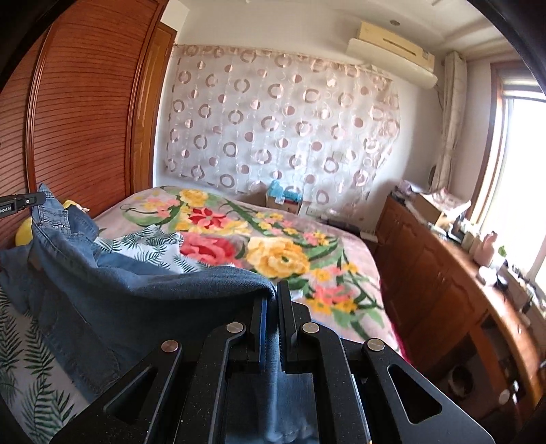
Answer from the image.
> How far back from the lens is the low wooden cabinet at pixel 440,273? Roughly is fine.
90 centimeters
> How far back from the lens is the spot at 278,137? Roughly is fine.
167 centimeters
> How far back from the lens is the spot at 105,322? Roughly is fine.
13 centimeters
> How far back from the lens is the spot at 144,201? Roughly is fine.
95 centimeters
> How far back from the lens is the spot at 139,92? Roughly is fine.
83 centimeters
